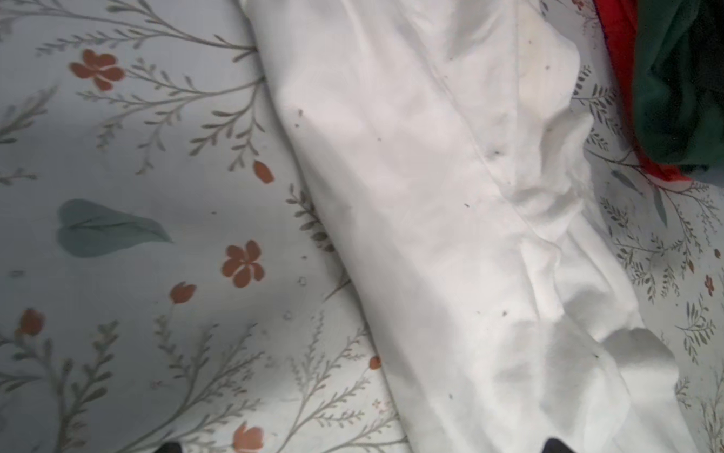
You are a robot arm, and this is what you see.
Along the camera's viewing axis, pixel (659,342) is 0.232 metres out.
The distance from the camera to pixel (449,253) comes out to 0.168 metres.
The depth at pixel (230,406) is 0.127 metres.
The distance from the camera to pixel (478,384) is 0.160 metres.
Weighing pixel (421,226) against pixel (82,187) for camera distance, the nearer is pixel (82,187).
The range from the camera to pixel (673,341) is 0.275 metres.
